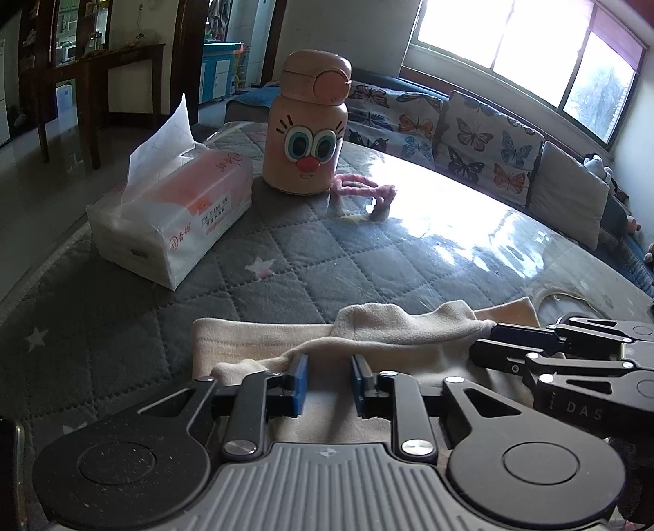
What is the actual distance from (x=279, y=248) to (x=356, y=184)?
147mm

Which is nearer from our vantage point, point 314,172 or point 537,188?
point 314,172

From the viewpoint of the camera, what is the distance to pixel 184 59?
1.636m

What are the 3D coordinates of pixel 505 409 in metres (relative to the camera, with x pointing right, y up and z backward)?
(0.050, -0.035, -0.071)

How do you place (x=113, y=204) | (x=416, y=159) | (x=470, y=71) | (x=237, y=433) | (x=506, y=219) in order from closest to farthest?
(x=237, y=433)
(x=113, y=204)
(x=506, y=219)
(x=416, y=159)
(x=470, y=71)

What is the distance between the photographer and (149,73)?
1.624 meters

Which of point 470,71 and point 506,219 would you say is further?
point 470,71

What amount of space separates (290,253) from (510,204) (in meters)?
1.651

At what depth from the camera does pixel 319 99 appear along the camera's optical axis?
24.0 cm

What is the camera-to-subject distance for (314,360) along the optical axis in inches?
6.34

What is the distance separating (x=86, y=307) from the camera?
168mm

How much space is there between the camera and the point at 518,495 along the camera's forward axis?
3.9cm

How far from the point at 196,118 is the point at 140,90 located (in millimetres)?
589

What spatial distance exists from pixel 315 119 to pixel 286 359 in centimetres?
21.8

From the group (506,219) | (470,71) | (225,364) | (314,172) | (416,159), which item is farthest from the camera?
(470,71)

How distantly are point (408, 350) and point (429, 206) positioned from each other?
0.840 feet

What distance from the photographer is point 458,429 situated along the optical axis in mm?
70

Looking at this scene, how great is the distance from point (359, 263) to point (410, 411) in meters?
0.191

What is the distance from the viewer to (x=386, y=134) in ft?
4.446

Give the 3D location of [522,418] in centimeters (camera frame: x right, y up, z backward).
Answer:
(5.1, -3.4, -6.3)

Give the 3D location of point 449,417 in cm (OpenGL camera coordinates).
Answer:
(3.6, -3.9, -8.1)

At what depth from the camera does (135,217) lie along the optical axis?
15.9 cm

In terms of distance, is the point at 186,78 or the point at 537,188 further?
the point at 186,78
